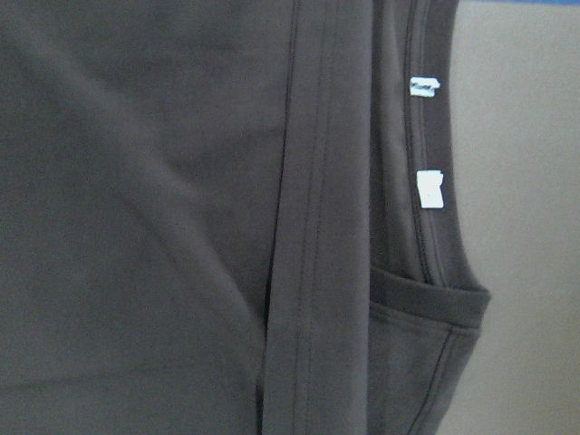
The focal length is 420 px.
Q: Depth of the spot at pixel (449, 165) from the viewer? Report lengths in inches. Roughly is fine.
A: I'd say 9 inches.
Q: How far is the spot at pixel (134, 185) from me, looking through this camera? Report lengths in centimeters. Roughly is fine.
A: I'd say 22 centimeters.
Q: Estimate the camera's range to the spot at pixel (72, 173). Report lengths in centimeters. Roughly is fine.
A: The depth is 22 centimeters.
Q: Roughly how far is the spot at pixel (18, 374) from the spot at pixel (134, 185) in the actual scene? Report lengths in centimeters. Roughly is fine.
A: About 11 centimeters, straight-line.
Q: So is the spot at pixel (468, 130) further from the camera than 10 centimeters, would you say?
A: Yes.
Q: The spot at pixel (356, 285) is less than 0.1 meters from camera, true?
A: No.
